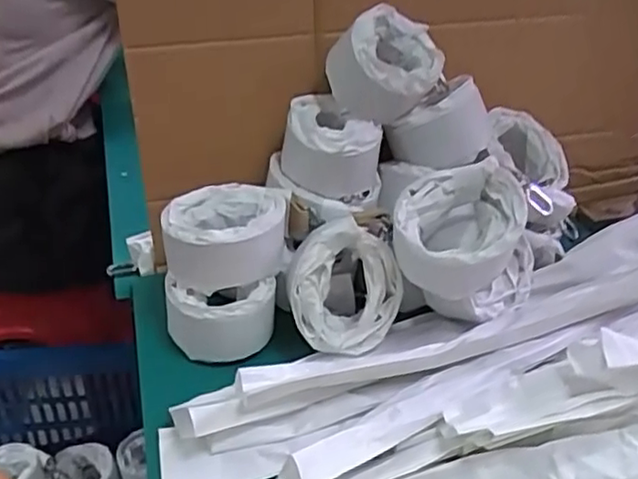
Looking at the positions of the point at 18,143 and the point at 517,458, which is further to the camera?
the point at 18,143

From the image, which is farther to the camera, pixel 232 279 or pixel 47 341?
pixel 47 341

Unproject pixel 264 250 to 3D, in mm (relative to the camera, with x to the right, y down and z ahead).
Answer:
(-41, 8, 492)

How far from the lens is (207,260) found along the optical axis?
0.481 metres

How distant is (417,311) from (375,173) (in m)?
0.128

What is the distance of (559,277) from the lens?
1.950 ft

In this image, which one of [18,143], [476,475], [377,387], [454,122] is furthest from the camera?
[18,143]

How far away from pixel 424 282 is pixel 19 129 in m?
0.620

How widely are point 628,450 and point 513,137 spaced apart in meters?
0.319

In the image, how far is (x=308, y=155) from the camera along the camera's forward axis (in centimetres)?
51.8

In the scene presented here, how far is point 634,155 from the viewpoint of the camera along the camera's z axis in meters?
0.748

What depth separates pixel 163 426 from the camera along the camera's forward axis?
0.460 meters

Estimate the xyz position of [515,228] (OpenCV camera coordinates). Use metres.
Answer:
(0.140, -0.008, 0.464)

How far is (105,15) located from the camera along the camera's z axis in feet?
2.628

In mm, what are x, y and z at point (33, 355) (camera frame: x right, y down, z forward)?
(-415, 168, 943)

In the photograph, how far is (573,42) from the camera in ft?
2.243

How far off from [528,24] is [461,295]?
32.2cm

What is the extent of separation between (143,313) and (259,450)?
0.208 m

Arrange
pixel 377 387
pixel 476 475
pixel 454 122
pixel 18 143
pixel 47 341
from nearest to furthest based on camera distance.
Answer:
pixel 476 475 → pixel 377 387 → pixel 454 122 → pixel 18 143 → pixel 47 341

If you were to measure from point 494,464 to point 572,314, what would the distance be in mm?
156

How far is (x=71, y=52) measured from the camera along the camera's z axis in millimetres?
815

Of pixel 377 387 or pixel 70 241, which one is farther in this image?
pixel 70 241

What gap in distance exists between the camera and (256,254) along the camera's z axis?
19.25 inches
